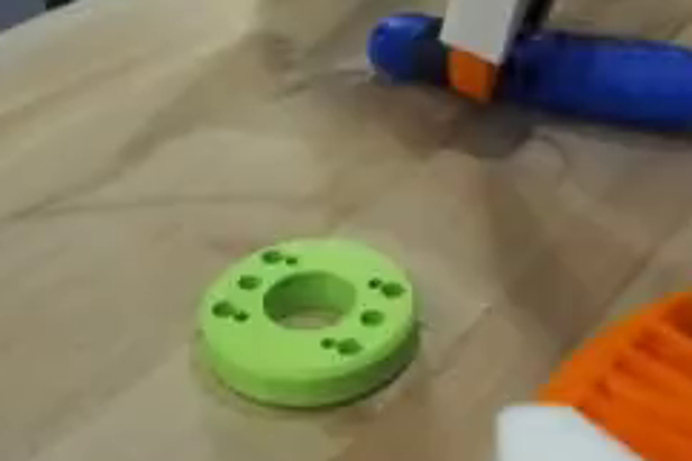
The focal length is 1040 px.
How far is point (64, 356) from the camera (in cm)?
42.8
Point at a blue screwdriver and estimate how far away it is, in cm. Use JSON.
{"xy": [650, 84], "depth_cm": 54.7}
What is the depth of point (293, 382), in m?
0.394
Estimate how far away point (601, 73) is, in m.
0.557
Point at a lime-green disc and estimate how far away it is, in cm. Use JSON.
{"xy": [307, 319], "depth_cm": 44.5}
